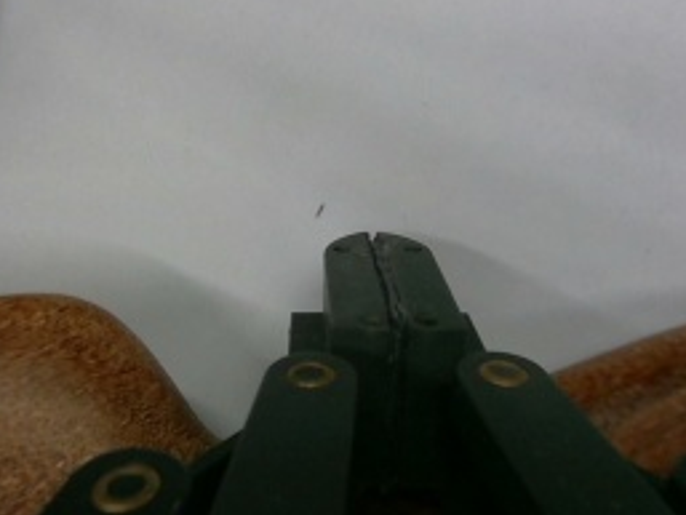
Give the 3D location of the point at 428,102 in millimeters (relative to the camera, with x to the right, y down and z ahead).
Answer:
(18, -32, 122)

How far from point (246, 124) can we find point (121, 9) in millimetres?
41

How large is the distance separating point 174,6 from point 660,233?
4.45 inches

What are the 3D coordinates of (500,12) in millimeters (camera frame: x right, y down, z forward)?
(34, -53, 126)

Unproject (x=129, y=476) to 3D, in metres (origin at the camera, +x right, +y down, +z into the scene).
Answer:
(-0.021, 0.021, 0.055)

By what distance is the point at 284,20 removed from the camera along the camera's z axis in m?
0.126

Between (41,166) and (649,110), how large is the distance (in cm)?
12.8

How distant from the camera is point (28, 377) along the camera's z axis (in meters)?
0.072

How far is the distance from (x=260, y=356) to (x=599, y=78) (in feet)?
0.296

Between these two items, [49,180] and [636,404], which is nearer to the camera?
[636,404]

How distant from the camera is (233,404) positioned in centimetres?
11.0

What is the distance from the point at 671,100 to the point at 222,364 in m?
0.106

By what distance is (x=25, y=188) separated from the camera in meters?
0.120

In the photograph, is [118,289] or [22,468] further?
[118,289]

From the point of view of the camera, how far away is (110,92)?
4.86 inches

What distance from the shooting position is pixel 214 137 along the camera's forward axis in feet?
0.397

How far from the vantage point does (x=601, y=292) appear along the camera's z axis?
11.3 cm

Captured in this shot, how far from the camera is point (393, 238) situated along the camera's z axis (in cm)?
11.4

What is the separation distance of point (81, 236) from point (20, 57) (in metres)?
0.045

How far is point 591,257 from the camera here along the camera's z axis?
0.377 ft
